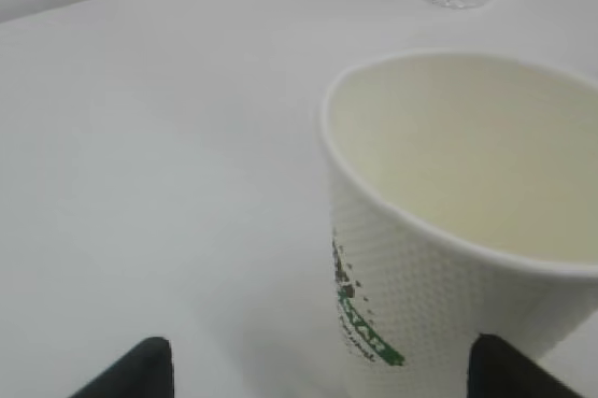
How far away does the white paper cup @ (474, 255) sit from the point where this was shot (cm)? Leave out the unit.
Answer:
10.6
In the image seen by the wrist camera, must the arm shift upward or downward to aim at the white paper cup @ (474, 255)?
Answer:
up
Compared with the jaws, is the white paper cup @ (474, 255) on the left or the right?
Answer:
right
